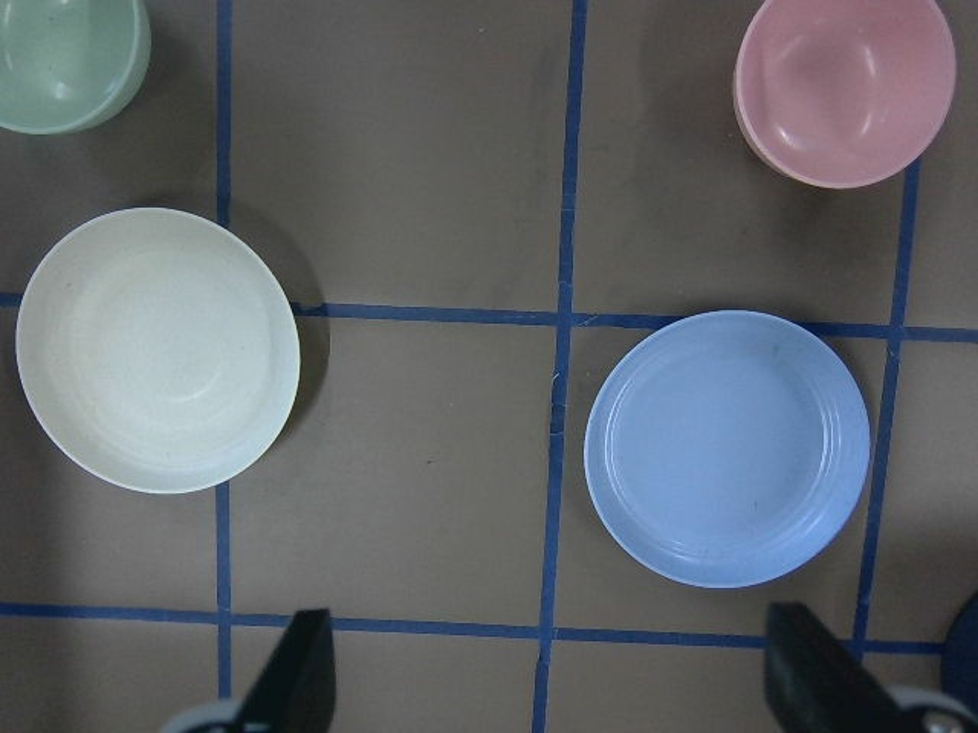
In which direction and by how much should the end effector translate sideways to align with the blue plate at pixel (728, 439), in centimeters? Roughly is fine. Leave out the unit. Use signs: + is right.
16
Is the blue plate beyond where the jaws end up after a 20 centimeters advance along their pointing direction? Yes or no?
yes
